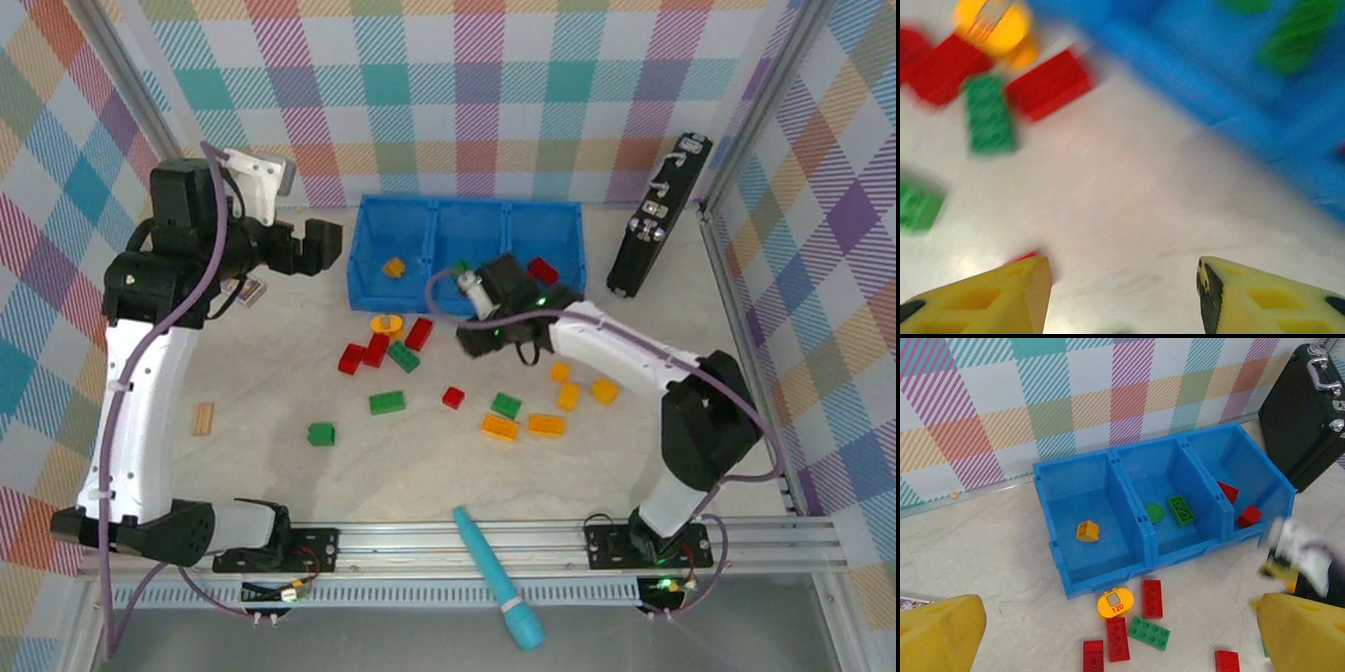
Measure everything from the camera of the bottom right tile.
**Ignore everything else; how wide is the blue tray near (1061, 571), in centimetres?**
About 25.0 cm

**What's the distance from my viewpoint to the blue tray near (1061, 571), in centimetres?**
About 41.6 cm

